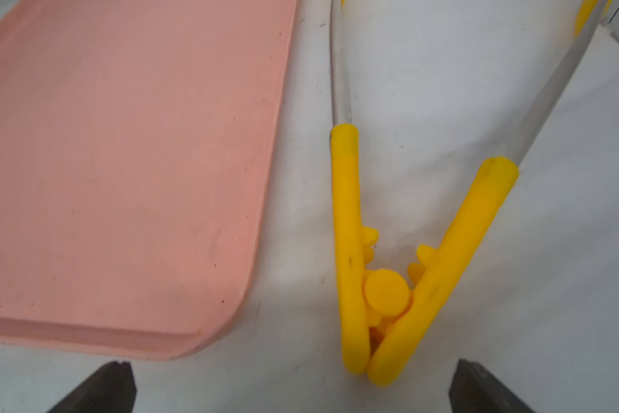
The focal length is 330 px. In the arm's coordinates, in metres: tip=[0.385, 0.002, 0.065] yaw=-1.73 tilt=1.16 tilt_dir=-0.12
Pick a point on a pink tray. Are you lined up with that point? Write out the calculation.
Pink tray: at (51, 212)
Where the gripper would land if lowered straight down: (303, 406)
Error right in the image ≈ -0.139 m
Error up in the image ≈ 0.086 m
Image right, in the arm's axes = (cos(yaw), sin(yaw)) = (cos(-1.73), sin(-1.73)) = (-0.159, -0.987)
Image up, in the arm's axes = (-sin(yaw), cos(yaw)) = (0.987, -0.159)
Move = error right * image right + error up * image up = -0.139 * (-0.159, -0.987) + 0.086 * (0.987, -0.159) = (0.107, 0.124) m
Goal = tip + move = (0.385, 0.002) + (0.107, 0.124) = (0.492, 0.126) m
Distance to move = sqrt(0.107^2 + 0.124^2) = 0.164 m
Lined up (within 0.02 m)? 0.164 >= 0.02, so no
